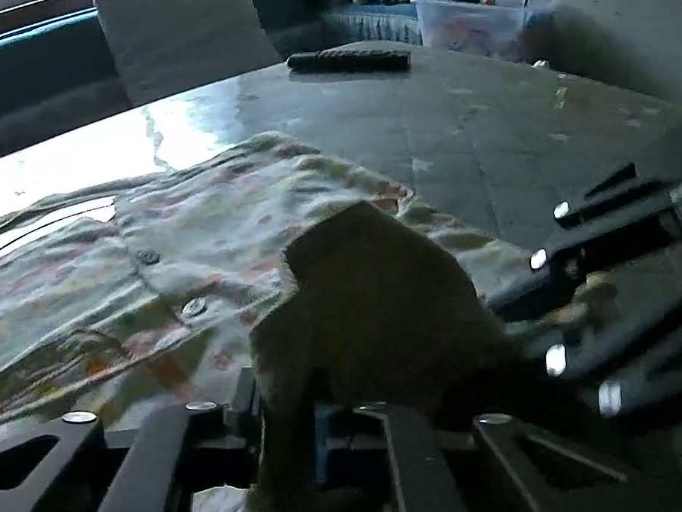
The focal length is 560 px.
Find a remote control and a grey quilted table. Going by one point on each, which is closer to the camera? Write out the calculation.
Remote control: pixel (348, 60), depth ≈ 70.3 cm
Grey quilted table: pixel (504, 124), depth ≈ 48.4 cm
Comparison: 48.4 < 70.3
Answer: grey quilted table
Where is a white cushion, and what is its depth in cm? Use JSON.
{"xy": [189, 34], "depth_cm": 186.4}
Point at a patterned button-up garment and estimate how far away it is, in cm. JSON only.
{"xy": [143, 290], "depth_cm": 31.6}
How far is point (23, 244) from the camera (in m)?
0.394
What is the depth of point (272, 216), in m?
0.366
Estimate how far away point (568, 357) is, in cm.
16.1
